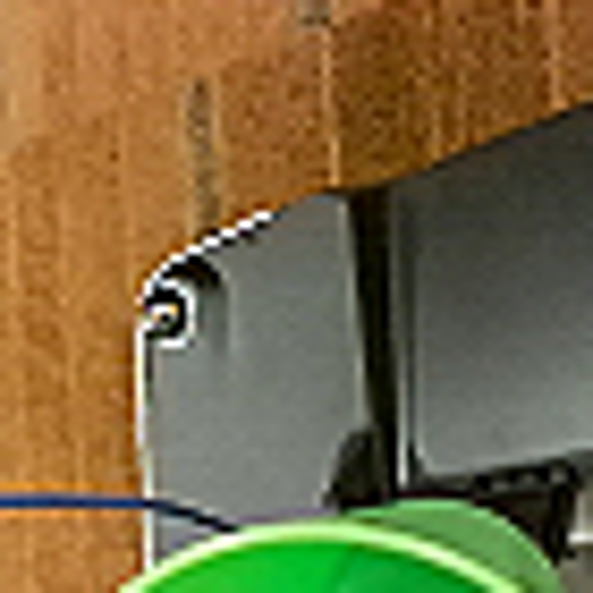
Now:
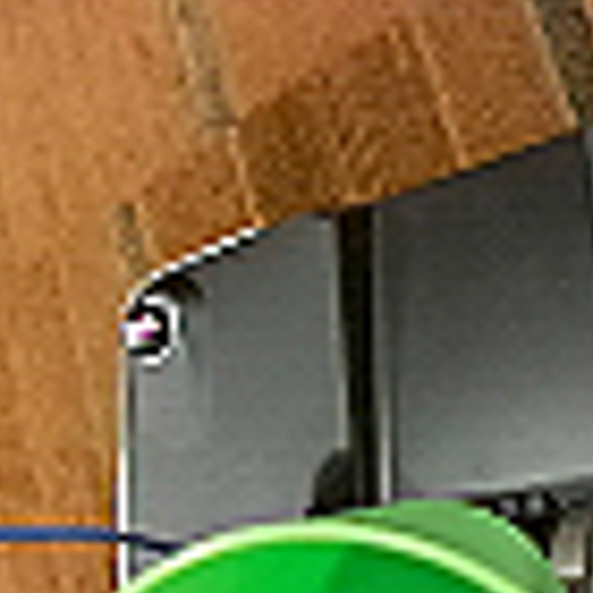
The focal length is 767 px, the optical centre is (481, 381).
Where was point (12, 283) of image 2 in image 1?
[71, 134]
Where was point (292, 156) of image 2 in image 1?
[381, 79]
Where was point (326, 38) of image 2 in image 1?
out of view
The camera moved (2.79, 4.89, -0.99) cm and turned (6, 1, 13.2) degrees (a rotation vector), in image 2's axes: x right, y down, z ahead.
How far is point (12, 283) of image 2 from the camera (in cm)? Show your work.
In image 1: (71, 134)
Lens distortion: small
Corrected for the turn = (71, 134) rotated by (-6, -1, -13.2) degrees = (27, 317)
Shift in y = 317 - 283 = 34 px
Pixels from centre = 317 - 381 = -64 px
Depth = (focal length · move down - pixels from centre · move ahead) / shift = (767 · 4.89 - (-64) · (-0.99)) / 34 = (3750.63 - 63.36) / 34 = 3687.27 / 34 = 108.4 cm
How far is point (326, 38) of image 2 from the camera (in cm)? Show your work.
In image 1: out of view, so can't triangulate
Depth ≈ 87.3 cm
